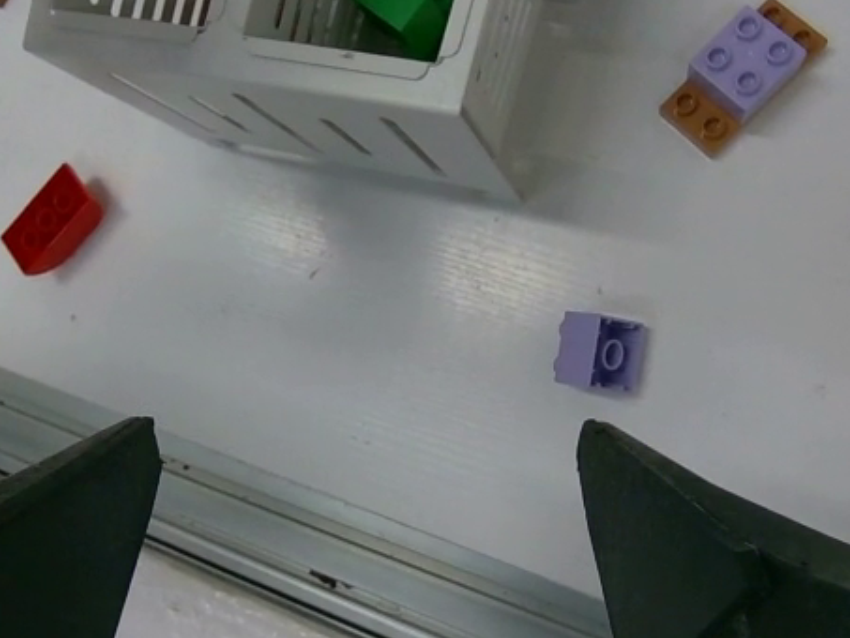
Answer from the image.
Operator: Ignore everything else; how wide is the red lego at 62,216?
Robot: around 1.4 in
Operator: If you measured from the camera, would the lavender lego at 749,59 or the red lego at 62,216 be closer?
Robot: the lavender lego
